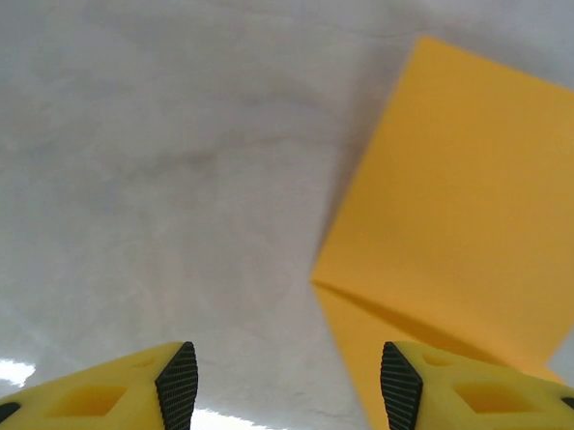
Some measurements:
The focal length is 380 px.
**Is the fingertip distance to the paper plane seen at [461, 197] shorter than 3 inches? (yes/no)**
No.

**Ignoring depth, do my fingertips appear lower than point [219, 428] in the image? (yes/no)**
No.

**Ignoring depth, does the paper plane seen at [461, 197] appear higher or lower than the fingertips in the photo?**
Higher.

